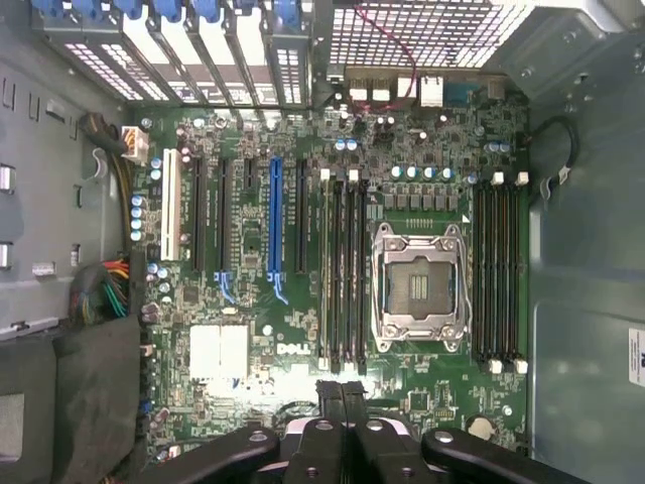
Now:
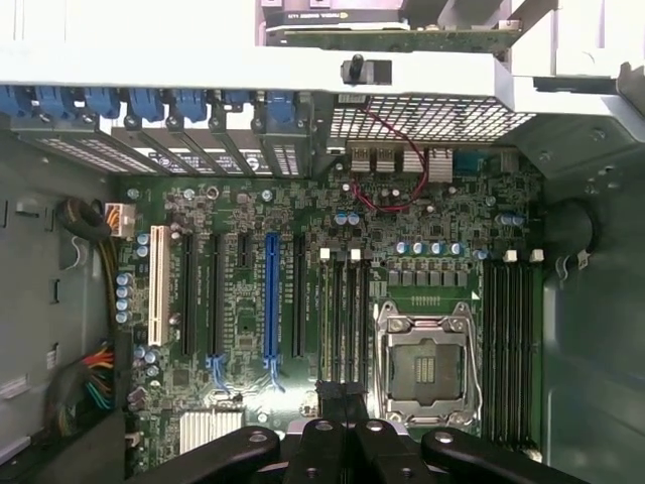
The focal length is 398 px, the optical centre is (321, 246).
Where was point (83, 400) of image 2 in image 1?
[102, 306]
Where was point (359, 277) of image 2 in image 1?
[357, 200]
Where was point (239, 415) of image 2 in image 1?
[245, 327]
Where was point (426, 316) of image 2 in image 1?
[420, 236]
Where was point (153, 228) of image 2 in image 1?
[166, 151]
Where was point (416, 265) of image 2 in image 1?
[410, 190]
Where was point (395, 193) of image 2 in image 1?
[390, 120]
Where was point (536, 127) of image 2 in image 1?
[519, 44]
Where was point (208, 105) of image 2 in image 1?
[221, 8]
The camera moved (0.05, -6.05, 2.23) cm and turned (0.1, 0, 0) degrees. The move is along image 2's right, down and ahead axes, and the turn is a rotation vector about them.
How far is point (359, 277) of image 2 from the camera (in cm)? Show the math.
In image 1: (357, 200)
Lens distortion: small
Without the rotation = (357, 200) rotated by (-0.1, 0, 0) degrees = (357, 201)
Parallax in y = 201 - 277 = -76 px
Pixels from centre = 201 - 246 = -45 px
Depth = (focal length · move down - pixels from centre · move ahead) / parallax = (398 · (-6.05) - (-45) · 2.23) / (-76) = (-2407.9 - (-100.35)) / (-76) = -2307.55 / (-76) = 30.4 cm
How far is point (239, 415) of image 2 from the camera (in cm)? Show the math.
In image 1: (245, 327)
Lens distortion: small
Without the rotation = (245, 327) rotated by (-0.1, 0, 0) degrees = (245, 328)
Parallax in y = 328 - 415 = -87 px
Pixels from centre = 328 - 246 = 82 px
Depth = (focal length · move down - pixels from centre · move ahead) / parallax = (398 · (-6.05) - 82 · 2.23) / (-87) = (-2407.9 - 182.86) / (-87) = -2590.76 / (-87) = 29.8 cm
